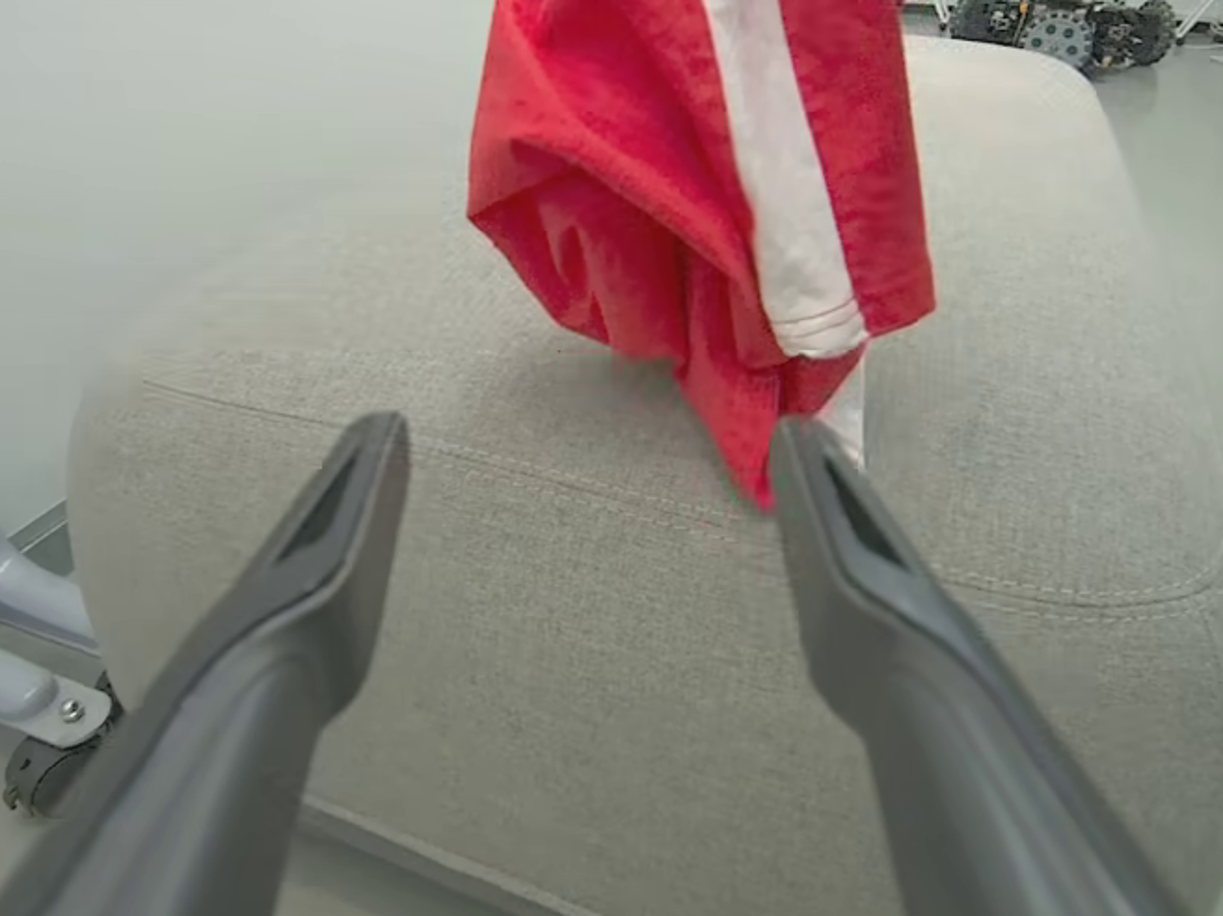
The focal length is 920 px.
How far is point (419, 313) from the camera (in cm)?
43.1
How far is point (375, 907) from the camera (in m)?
0.538
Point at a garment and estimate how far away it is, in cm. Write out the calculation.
Position in the image: (697, 194)
Edge pixels: (481, 94), (912, 143)
Apparent size = sqrt((912 - 481)**2 + (143 - 94)**2) = 434 px
Real size ~ 13.8 cm
Distance from the camera = focal length * real size / apparent size = 920 * 13.8 / 434 = 29.3 cm
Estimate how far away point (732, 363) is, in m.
0.325
